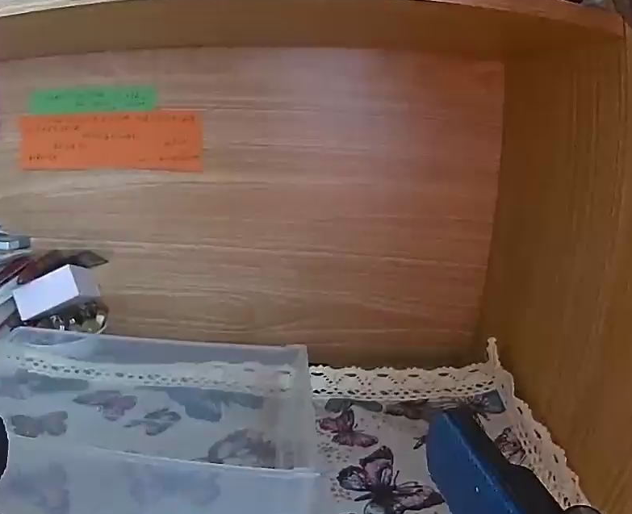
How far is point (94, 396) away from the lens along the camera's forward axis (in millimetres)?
416

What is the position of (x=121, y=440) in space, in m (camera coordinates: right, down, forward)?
(-0.154, 0.150, 0.363)

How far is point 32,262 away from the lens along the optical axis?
18.39 inches

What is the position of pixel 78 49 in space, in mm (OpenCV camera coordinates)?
(-225, -210, 421)

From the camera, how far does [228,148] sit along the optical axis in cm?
49.0

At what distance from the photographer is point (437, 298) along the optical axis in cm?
54.3

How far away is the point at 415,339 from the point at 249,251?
8.31 inches

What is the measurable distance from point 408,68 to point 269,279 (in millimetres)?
265

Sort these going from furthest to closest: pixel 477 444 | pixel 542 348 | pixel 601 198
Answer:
pixel 542 348 > pixel 601 198 > pixel 477 444

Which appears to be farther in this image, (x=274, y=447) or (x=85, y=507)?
(x=274, y=447)

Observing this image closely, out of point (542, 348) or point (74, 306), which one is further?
point (74, 306)

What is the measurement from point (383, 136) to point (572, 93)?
203 mm

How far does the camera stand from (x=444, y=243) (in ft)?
1.729

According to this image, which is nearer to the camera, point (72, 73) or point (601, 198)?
point (601, 198)

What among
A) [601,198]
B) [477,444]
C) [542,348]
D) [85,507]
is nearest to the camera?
[477,444]

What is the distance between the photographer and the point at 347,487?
13.46 inches

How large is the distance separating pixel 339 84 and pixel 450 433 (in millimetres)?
431

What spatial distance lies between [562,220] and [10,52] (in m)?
0.523

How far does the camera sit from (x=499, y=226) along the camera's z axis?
0.508 metres

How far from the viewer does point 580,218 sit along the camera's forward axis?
0.346 meters

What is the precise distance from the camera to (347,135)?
49.3 cm

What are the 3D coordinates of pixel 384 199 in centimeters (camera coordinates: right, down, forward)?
(7.2, -5.9, 51.3)

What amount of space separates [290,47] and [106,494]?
422 millimetres
